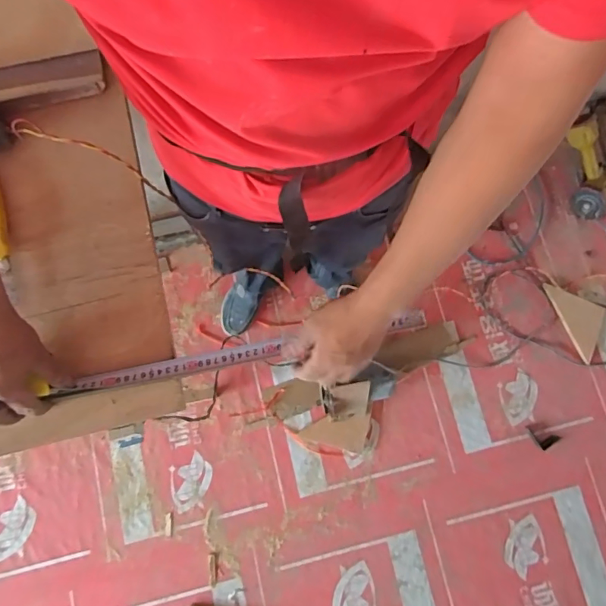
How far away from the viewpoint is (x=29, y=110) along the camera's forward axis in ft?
2.013

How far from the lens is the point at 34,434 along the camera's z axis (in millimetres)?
561

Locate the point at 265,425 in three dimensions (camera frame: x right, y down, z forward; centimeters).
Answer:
(-11.2, 35.6, 137.2)

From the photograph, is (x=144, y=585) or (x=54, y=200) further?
(x=144, y=585)

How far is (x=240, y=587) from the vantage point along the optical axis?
1274 mm

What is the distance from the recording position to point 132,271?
1.990ft

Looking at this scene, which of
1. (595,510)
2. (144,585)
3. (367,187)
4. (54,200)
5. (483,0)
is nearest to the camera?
(483,0)

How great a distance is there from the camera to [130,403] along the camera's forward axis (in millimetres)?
567

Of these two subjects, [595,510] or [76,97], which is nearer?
[76,97]

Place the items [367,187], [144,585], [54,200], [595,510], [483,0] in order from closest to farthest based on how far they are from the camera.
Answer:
[483,0] → [367,187] → [54,200] → [144,585] → [595,510]

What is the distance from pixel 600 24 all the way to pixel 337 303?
0.328 meters

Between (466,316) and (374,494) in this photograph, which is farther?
(466,316)

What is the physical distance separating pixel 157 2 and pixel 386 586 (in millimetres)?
1438

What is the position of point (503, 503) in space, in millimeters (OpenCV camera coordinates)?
(573, 570, 1376)

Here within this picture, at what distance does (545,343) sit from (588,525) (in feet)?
1.696

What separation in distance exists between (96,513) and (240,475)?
404mm

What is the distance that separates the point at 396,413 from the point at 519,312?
524mm

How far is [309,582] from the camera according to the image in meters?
1.292

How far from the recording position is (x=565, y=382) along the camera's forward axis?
4.805ft

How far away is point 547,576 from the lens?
4.389 feet

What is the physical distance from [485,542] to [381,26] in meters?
1.448

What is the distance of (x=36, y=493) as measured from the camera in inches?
51.65

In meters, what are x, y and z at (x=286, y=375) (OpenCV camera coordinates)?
(-0.052, 0.217, 1.415)
